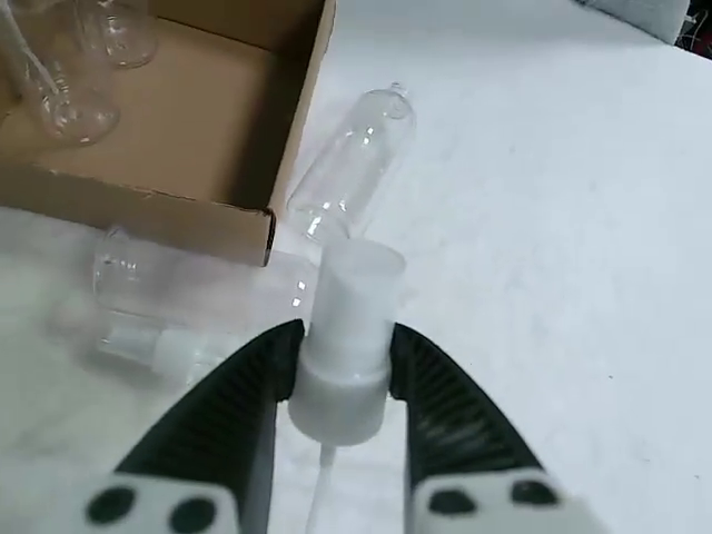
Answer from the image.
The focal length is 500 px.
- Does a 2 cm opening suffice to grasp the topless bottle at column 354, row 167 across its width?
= No.
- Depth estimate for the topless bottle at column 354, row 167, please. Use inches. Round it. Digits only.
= 11
